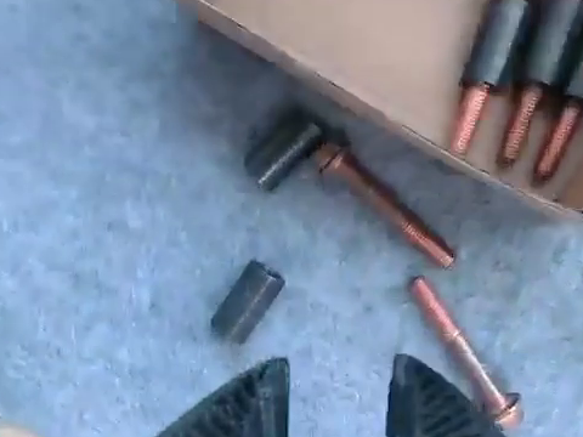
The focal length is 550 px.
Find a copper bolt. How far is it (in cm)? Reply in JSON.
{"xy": [503, 406], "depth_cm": 23.8}
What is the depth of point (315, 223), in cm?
24.5
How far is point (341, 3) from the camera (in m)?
0.235
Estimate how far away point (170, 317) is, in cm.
25.5
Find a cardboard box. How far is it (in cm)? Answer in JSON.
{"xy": [381, 47], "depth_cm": 23.5}
